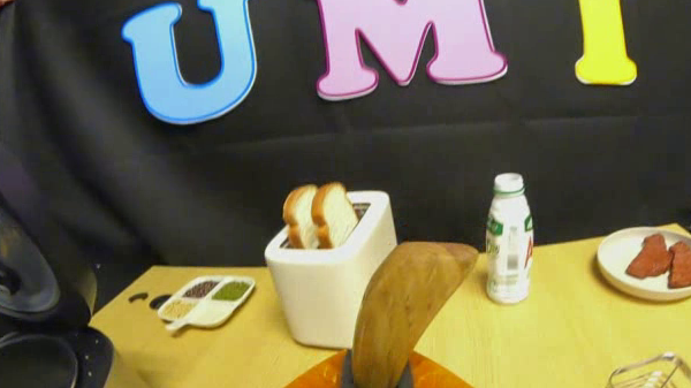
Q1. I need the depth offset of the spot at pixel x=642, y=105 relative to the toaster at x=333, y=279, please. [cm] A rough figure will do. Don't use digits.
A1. eighteen centimetres

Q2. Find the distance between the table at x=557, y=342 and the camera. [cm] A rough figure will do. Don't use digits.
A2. thirty-six centimetres

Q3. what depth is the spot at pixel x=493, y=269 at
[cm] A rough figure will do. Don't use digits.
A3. forty-seven centimetres

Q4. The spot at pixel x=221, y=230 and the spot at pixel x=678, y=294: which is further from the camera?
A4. the spot at pixel x=221, y=230

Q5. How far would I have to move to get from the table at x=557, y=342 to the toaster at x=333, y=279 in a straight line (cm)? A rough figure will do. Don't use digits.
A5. twenty-nine centimetres

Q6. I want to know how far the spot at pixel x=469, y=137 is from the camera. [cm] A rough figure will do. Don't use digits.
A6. sixty-seven centimetres

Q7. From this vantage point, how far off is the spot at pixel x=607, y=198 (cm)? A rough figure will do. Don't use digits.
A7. sixty-six centimetres

